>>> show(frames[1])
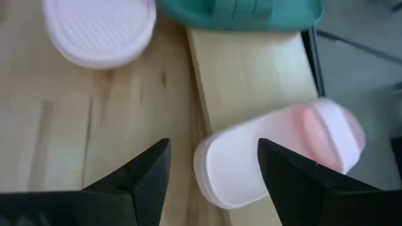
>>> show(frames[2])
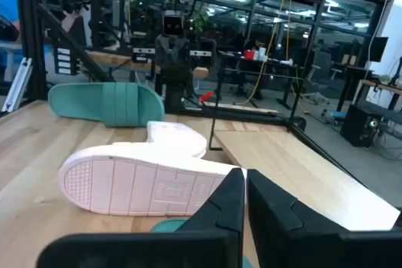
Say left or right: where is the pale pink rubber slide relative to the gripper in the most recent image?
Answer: left
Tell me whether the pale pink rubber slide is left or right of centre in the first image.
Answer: right
